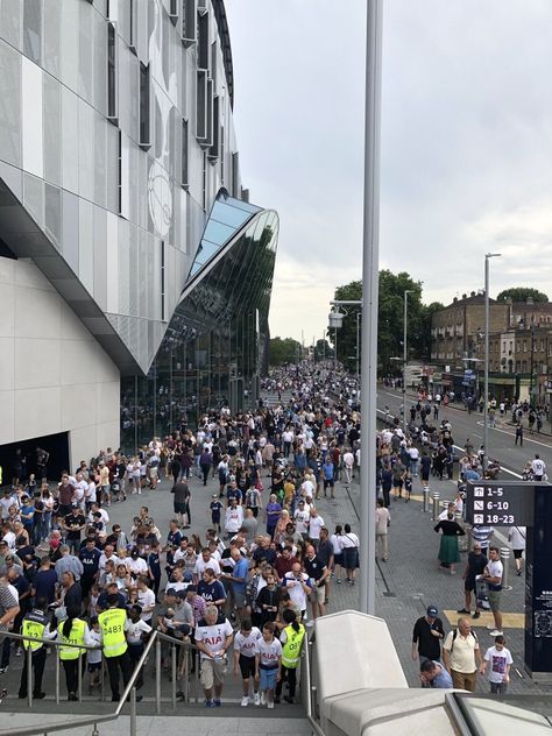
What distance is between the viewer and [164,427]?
29766 millimetres

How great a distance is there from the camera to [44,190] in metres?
18.2

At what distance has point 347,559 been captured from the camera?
42.3 feet

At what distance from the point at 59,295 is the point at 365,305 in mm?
14654

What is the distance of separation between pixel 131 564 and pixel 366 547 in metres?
4.07

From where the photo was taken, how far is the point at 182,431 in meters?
28.9

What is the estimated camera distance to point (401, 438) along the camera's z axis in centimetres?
2727

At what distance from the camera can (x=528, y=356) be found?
75.6m

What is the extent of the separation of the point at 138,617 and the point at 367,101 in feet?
23.3

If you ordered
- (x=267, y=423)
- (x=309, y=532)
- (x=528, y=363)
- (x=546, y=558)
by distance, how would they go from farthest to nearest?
(x=528, y=363) > (x=267, y=423) > (x=309, y=532) > (x=546, y=558)

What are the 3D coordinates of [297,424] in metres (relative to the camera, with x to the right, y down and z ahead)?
(0.98, 2.58, 30.69)

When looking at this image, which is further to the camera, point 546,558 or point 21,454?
point 21,454

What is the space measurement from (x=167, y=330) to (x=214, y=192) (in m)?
14.3

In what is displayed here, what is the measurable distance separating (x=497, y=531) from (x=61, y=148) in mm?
15891

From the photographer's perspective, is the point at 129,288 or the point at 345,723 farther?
the point at 129,288

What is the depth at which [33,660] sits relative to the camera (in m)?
8.36

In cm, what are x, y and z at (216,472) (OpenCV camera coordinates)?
(-221, 385, 2478)

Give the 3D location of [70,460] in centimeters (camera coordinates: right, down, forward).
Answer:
(-681, 307, 2225)

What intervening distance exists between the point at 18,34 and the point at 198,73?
19093mm

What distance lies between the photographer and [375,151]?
8.41 metres

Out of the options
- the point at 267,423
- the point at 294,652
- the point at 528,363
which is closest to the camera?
the point at 294,652

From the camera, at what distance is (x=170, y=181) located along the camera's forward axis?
2964 centimetres

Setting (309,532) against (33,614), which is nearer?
(33,614)
